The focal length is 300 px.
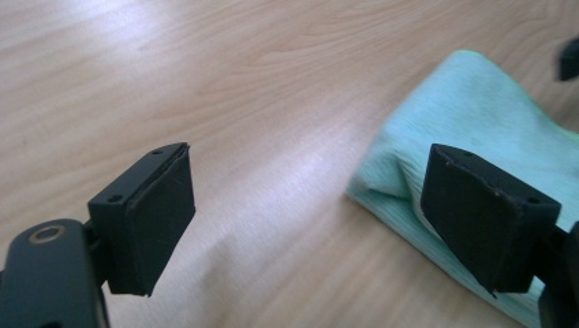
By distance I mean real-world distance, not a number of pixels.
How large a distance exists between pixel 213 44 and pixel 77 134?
10.1 centimetres

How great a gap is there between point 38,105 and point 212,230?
125 millimetres

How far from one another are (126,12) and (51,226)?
0.197 metres

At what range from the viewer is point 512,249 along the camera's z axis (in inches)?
2.69

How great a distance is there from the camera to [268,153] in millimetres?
166

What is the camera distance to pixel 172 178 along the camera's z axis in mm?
87

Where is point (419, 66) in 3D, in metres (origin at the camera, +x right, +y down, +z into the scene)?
(0.094, -0.071, 0.213)

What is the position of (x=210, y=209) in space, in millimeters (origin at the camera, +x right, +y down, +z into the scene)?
(-39, 23, 147)

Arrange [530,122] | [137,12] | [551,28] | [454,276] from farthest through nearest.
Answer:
[551,28] > [137,12] > [530,122] > [454,276]

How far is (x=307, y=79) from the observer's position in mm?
196

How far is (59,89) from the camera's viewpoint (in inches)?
6.81

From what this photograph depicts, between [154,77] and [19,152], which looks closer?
[19,152]

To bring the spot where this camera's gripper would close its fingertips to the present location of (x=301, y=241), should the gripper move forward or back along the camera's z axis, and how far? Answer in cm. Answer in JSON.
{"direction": "forward", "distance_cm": 3.3}

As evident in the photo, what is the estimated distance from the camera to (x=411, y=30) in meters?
0.233

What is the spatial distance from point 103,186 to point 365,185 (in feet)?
0.427

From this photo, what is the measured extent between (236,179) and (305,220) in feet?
0.136

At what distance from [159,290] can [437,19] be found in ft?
0.903

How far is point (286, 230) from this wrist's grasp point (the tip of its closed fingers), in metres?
0.047

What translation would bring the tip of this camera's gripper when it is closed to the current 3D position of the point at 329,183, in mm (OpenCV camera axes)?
(12, 9, 49)

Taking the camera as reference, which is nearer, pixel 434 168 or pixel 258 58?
pixel 434 168

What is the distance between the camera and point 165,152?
92mm

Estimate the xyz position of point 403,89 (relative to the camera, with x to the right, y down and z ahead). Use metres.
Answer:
(0.077, -0.051, 0.200)

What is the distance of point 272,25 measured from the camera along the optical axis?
0.219m

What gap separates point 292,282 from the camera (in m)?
0.135

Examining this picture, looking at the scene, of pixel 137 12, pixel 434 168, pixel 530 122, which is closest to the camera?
pixel 434 168

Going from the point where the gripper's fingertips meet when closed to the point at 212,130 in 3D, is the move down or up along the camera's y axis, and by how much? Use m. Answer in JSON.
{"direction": "up", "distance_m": 0.021}
